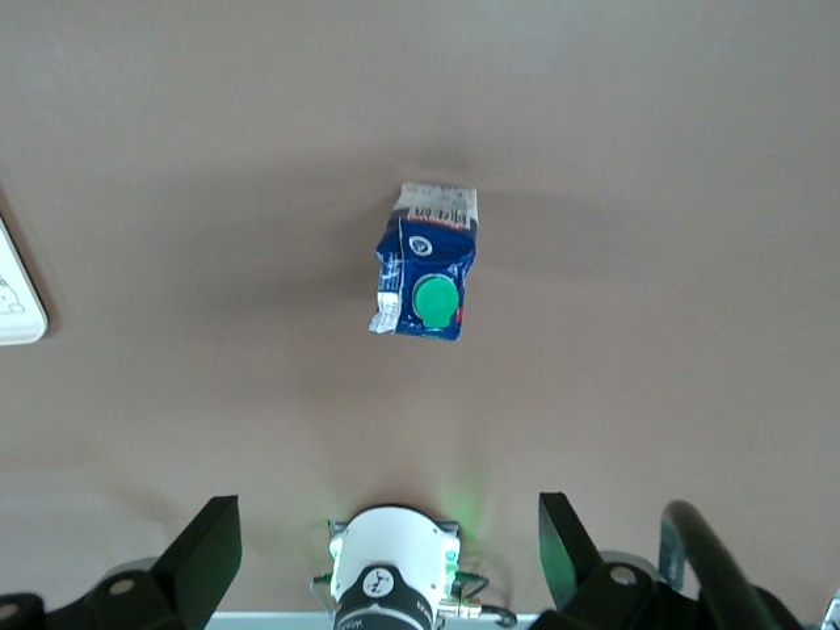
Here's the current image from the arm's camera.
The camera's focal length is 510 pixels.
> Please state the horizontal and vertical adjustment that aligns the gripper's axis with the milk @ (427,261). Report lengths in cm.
1.6 cm to the right, then 7.6 cm up
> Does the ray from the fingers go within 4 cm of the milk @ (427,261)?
no
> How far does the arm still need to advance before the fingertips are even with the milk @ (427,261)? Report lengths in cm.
19.2 cm
